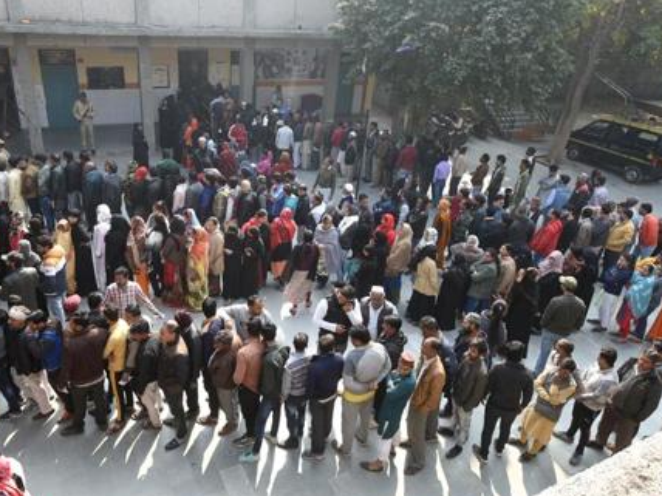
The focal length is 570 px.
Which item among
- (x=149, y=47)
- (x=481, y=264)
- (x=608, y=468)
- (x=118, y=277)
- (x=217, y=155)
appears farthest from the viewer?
(x=149, y=47)

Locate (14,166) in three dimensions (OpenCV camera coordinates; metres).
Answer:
(-5.22, -1.35, 9.07)

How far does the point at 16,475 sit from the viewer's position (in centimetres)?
391

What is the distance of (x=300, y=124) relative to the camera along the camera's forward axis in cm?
1450

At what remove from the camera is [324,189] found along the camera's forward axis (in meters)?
13.1

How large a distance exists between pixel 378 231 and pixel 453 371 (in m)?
2.91

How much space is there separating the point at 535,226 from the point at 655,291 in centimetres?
217

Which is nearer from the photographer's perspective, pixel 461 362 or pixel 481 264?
pixel 461 362

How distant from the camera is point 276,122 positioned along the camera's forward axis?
13953 mm

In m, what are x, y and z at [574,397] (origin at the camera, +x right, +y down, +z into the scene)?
(2.44, 1.51, 5.88)

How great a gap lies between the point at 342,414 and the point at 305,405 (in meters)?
0.39

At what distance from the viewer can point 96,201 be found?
9269 millimetres

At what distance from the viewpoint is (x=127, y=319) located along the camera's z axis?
18.4ft

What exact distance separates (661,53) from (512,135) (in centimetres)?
509

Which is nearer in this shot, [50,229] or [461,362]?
[461,362]

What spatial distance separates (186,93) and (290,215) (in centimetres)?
973

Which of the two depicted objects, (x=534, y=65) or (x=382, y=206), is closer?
(x=382, y=206)

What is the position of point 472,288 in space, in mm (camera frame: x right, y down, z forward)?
(1928, 551, 7928)

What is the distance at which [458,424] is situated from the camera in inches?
240

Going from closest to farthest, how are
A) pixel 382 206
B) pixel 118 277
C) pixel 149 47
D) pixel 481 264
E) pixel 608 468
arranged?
pixel 608 468
pixel 118 277
pixel 481 264
pixel 382 206
pixel 149 47

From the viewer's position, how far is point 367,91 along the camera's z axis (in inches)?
691

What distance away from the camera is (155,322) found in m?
7.92

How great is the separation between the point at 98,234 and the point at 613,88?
22296 mm
